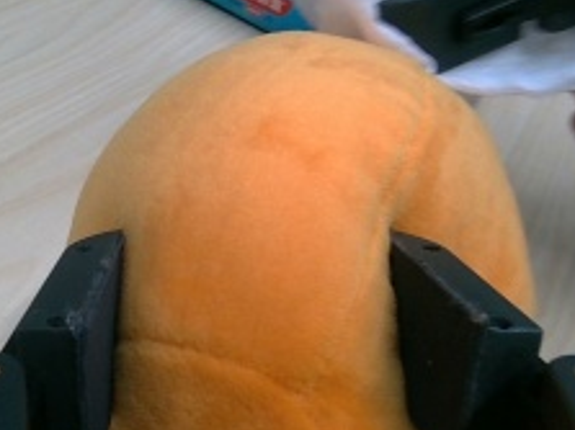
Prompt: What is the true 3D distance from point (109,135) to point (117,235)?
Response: approx. 18.3 cm

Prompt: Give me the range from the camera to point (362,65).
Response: approx. 11.1 cm

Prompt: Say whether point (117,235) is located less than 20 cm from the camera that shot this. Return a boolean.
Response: true

